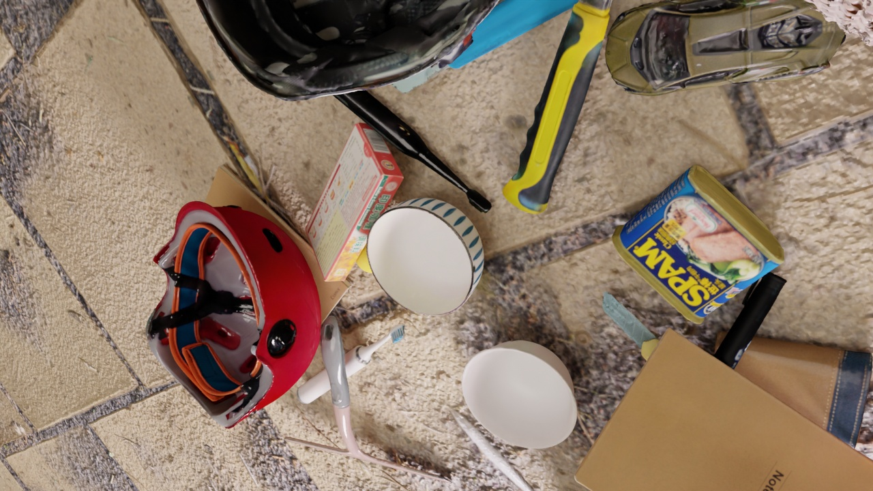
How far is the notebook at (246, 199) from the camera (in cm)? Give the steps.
Edges: (213, 179), (337, 305)
True size parallel to the image plane ≈ 21.9 cm
Size in the image = √((337 − 213)² + (305 − 179)²) = 177 px
Focal length ≈ 630 px
Depth = focal length × true size / size in the image = 630 × 21.9 / 177 = 77.9 cm
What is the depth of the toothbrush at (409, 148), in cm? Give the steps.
Edges: (348, 93), (490, 209)
True size parallel to the image plane ≈ 17.7 cm
Size in the image = √((490 − 348)² + (209 − 93)²) = 183 px
Depth = focal length × true size / size in the image = 630 × 17.7 / 183 = 60.9 cm
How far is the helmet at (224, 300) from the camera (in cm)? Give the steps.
Edges: (232, 205), (232, 427)
True size parallel to the image plane ≈ 24.8 cm
Size in the image = 427 − 205 = 222 px
Depth = focal length × true size / size in the image = 630 × 24.8 / 222 = 70.4 cm
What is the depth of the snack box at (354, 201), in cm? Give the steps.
Edges: (387, 145), (323, 278)
True size parallel to the image plane ≈ 15.2 cm
Size in the image = √((387 − 323)² + (278 − 145)²) = 148 px
Depth = focal length × true size / size in the image = 630 × 15.2 / 148 = 64.7 cm
